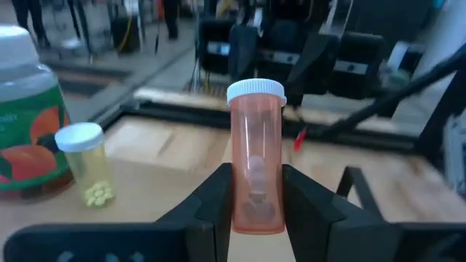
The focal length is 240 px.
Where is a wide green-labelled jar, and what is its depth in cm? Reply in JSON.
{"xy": [25, 124], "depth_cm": 14.6}
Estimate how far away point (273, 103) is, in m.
0.098
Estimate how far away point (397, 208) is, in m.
0.396
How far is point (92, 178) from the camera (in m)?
0.165
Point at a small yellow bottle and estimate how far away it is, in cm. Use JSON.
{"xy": [87, 164], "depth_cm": 15.4}
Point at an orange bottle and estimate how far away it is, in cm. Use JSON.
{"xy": [256, 138], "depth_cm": 9.5}
